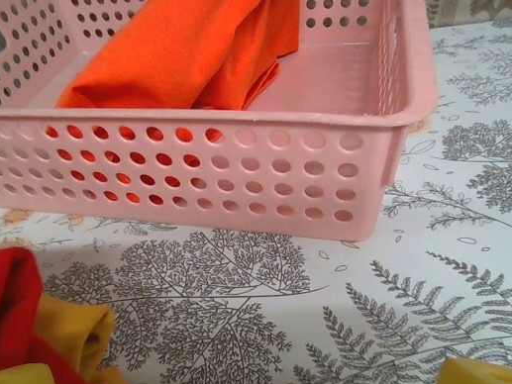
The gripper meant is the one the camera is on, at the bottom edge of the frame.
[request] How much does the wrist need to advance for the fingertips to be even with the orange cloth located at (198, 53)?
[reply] About 17.8 cm.
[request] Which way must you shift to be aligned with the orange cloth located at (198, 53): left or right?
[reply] Left.
